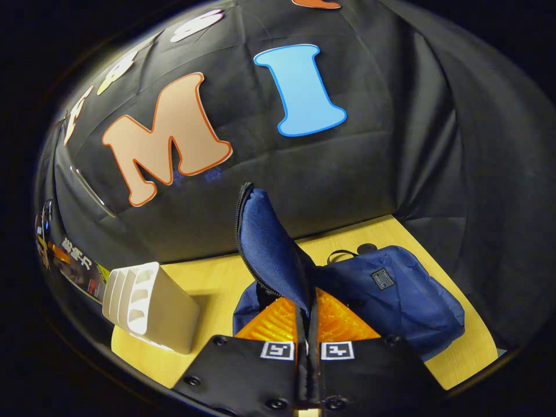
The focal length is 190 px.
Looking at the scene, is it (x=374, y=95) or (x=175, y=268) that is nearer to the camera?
(x=374, y=95)

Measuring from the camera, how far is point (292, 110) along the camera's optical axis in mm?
328

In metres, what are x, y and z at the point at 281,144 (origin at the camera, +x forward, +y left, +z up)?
(0.370, -0.004, 0.153)

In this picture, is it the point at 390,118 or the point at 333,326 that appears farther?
the point at 390,118

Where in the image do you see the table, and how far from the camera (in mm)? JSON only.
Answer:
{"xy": [218, 278], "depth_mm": 518}

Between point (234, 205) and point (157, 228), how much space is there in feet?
1.008

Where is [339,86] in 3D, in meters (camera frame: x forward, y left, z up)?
(0.290, -0.111, 0.290)

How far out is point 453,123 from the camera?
0.268 metres

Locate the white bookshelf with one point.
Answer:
(149, 307)

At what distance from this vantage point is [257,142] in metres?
0.368

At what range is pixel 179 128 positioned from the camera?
1.120 feet

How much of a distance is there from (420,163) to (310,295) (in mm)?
473

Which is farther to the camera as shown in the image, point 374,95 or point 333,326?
point 374,95

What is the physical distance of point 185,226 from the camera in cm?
50.7

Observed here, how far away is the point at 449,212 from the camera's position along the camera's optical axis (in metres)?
0.386

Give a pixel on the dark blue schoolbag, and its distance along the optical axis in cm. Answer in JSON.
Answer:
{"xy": [398, 295], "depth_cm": 22.1}

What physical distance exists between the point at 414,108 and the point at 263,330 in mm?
530

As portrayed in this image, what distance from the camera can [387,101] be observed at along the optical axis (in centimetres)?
29.6

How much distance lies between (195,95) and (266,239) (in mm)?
399

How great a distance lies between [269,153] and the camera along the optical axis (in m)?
0.381
